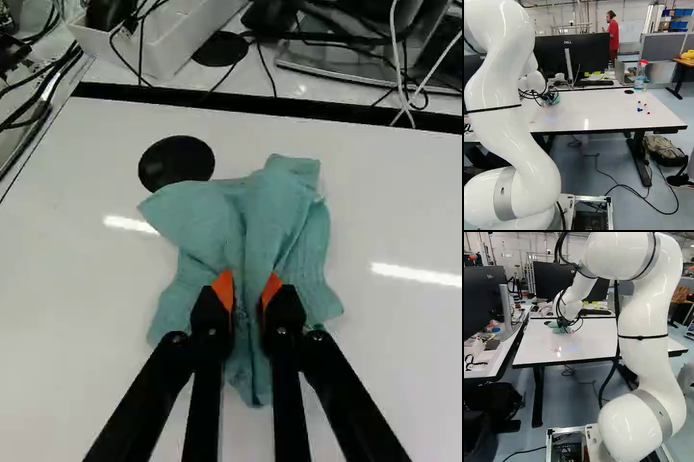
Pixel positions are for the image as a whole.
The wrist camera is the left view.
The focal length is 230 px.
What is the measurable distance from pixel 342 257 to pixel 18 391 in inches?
11.53

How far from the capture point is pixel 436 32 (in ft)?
0.945

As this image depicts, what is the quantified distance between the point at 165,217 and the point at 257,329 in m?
0.134

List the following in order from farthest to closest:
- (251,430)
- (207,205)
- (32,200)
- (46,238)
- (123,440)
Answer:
(32,200) > (46,238) > (207,205) > (251,430) > (123,440)

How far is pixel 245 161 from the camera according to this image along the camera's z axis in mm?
268

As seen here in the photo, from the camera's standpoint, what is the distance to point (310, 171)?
0.237 m

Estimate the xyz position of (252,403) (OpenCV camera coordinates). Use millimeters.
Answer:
(14, 112, 144)

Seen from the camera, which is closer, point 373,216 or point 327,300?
point 327,300

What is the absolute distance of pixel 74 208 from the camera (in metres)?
0.260

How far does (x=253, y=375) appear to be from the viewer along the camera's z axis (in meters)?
0.146

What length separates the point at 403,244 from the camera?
21.1cm

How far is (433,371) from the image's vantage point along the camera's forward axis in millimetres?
165

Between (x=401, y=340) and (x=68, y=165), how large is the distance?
39.1cm

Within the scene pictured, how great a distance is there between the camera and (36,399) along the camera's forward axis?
0.585 feet

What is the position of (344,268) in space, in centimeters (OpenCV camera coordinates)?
(10.6, 3.5, 20.7)

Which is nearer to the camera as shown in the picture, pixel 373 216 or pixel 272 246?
pixel 272 246

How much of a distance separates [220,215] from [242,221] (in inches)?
0.81

